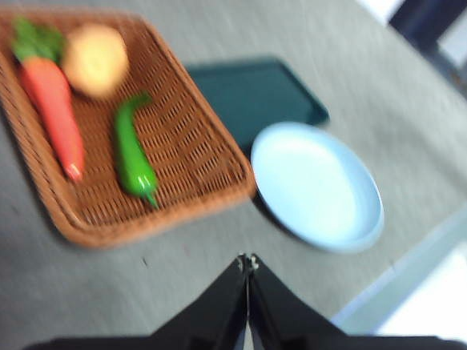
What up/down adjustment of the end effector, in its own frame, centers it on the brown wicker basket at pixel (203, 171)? 2.0 inches down.
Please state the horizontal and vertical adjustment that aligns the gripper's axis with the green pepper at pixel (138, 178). 4.2 inches to the left, 1.5 inches down.
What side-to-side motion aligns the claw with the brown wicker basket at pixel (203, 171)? 2.0 inches to the left.
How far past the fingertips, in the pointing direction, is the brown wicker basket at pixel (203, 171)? 11.3 inches.
